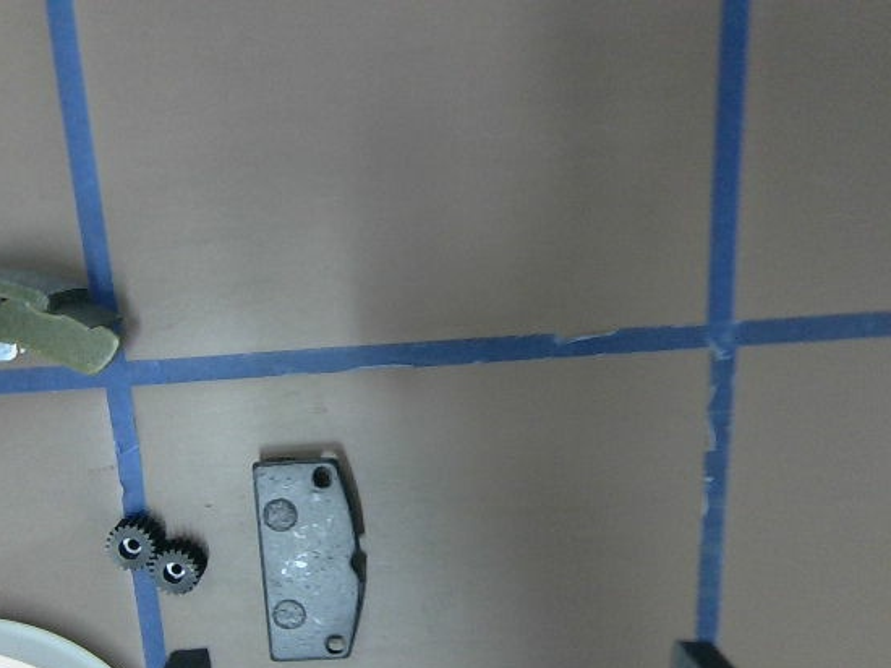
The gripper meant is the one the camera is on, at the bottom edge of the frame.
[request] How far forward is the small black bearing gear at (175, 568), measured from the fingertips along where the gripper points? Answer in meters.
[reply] around 0.154 m
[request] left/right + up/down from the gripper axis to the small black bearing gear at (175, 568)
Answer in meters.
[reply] left 0.099 m / down 0.035 m
